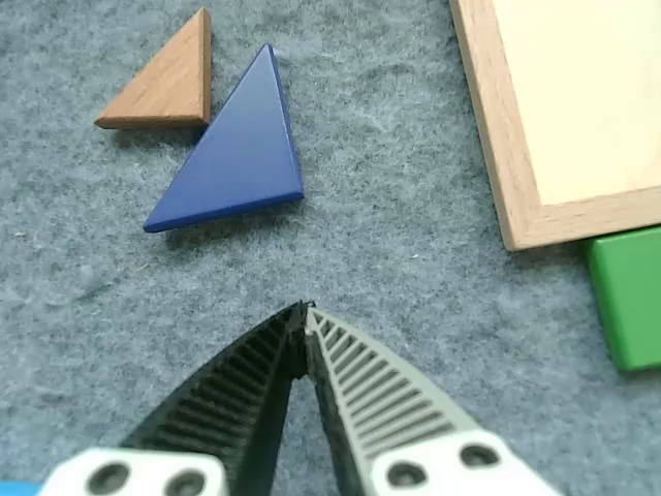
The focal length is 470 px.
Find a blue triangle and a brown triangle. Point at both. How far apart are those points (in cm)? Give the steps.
Blue triangle: at (242, 167), depth: about 13.3 cm
Brown triangle: at (168, 95), depth: about 13.7 cm
Offset in the image plane: about 3.1 cm
Depth offset = 13.7 - 13.3 = 0.4 cm
Total distance = sqrt(offset in the image plane^2 + depth offset^2) = sqrt(3.1^2 + 0.4^2) = 3.1 cm
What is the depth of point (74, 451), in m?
0.142
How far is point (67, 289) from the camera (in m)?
0.146
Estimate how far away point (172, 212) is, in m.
0.133
